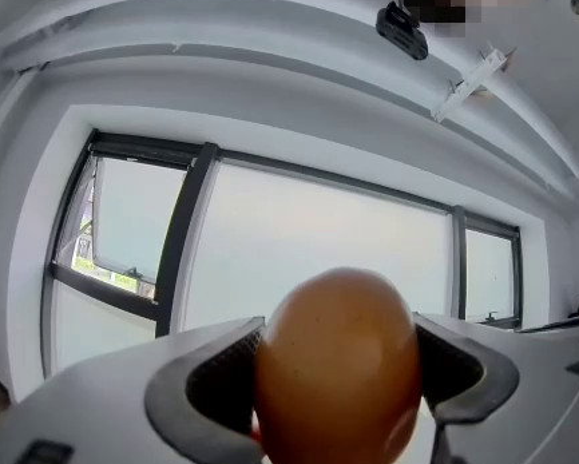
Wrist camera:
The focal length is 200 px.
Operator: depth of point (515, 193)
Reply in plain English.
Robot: Point (515, 193) has a depth from the camera of 88.6 cm.
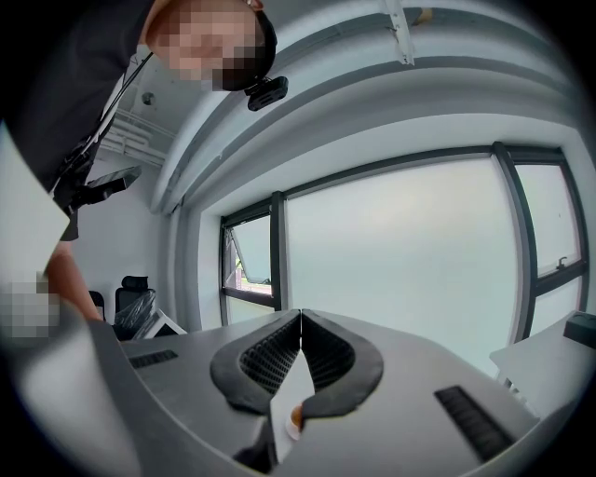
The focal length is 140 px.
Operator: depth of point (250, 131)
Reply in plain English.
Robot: Point (250, 131) has a depth from the camera of 79.2 cm.
